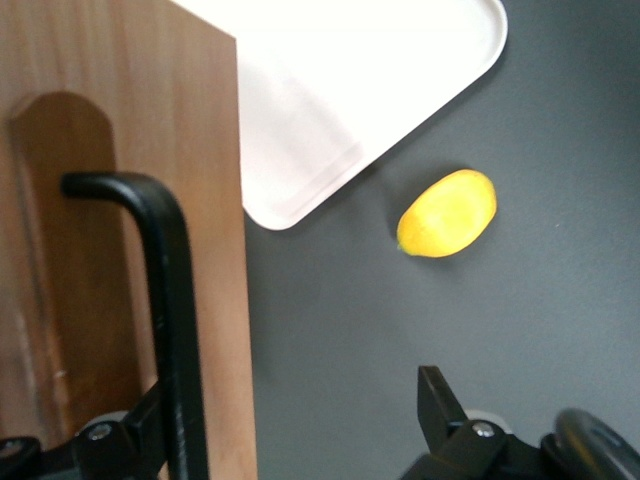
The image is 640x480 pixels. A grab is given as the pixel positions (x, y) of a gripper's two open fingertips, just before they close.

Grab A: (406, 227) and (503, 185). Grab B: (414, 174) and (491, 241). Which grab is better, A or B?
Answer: B

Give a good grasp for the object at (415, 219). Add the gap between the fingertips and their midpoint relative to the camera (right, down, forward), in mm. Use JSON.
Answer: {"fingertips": [[414, 182], [477, 246]], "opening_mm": 75, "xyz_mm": [102, -22, 323]}

